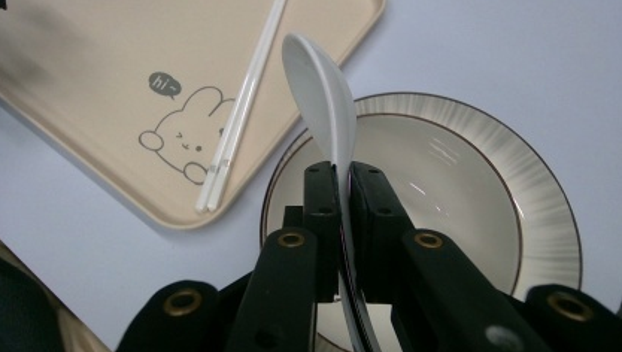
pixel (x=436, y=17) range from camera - 277 mm.
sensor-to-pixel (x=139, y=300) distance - 214 mm.
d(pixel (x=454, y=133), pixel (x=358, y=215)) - 164 mm.
